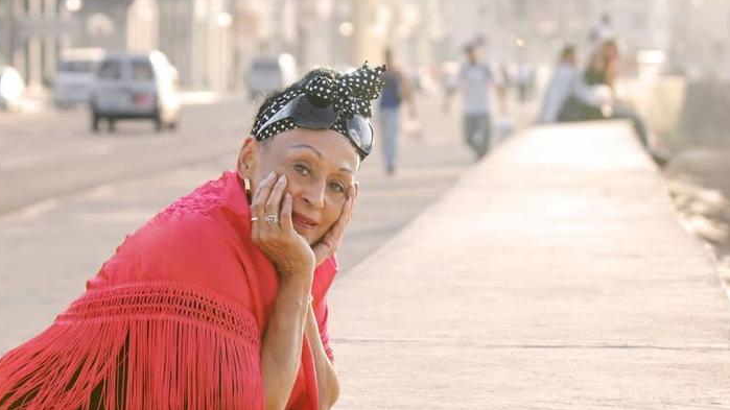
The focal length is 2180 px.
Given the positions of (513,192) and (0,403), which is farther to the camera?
(513,192)

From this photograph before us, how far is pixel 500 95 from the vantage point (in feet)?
112

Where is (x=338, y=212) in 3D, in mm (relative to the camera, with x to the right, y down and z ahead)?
(-59, 17, 4957)

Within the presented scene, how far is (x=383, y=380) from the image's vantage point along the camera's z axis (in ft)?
20.6

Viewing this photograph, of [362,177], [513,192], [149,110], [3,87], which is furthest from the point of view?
[3,87]

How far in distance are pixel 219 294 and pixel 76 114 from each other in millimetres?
54113

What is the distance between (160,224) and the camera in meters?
4.78

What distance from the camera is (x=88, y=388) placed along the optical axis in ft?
15.2

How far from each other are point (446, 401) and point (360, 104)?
1.21 m

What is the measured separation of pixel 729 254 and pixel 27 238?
917 cm

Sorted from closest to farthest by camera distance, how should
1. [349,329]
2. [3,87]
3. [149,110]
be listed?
[349,329] → [149,110] → [3,87]

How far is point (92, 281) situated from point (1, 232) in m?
14.1

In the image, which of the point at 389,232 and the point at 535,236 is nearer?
the point at 535,236

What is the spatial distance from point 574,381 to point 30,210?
51.8 feet

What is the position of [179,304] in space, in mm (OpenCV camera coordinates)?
(-400, 213, 4692)

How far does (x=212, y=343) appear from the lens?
4.69m

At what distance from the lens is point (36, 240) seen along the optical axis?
17.7m

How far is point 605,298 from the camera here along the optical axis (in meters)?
8.65

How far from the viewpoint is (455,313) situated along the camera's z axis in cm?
801

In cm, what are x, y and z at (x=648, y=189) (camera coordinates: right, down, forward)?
(211, -12, 1627)

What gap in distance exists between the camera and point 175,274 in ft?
15.5

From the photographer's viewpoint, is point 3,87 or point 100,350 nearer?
point 100,350

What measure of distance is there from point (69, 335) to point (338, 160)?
71 centimetres
